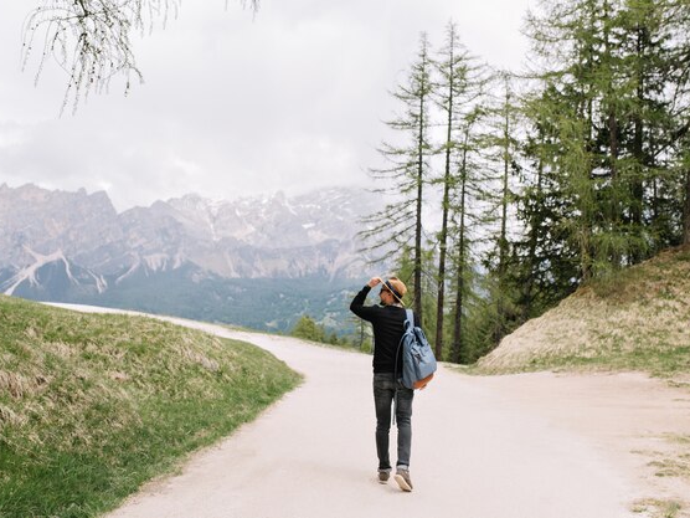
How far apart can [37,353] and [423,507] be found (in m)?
6.18

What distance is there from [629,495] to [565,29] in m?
20.6

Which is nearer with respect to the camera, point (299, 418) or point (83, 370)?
point (83, 370)

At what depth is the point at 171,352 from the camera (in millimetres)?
11862

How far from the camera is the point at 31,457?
584 cm

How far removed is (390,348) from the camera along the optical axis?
5872 mm

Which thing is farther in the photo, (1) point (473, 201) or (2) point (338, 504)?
(1) point (473, 201)

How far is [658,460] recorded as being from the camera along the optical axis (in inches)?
265

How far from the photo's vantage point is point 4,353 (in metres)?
7.41

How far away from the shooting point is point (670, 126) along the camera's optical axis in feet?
66.7

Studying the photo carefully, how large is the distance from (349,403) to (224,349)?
13.8ft

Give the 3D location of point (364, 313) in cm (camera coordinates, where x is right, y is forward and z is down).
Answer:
(23, 613, 64)

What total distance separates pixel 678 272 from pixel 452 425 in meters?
14.2

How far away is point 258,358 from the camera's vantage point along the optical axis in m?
16.8

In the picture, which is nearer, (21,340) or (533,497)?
(533,497)

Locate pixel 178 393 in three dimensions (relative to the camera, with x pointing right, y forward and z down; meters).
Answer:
(-3.22, 10.18, 2.59)

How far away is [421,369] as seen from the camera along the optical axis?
568cm

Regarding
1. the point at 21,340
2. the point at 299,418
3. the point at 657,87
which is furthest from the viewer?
the point at 657,87

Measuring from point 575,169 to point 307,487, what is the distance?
17.3m

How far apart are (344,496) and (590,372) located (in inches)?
481

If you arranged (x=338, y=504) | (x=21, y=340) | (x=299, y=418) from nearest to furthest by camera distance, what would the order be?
(x=338, y=504) < (x=21, y=340) < (x=299, y=418)

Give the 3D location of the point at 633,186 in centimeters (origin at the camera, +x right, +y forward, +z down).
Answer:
(1173, 2116, -292)

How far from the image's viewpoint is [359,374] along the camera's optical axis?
1829cm
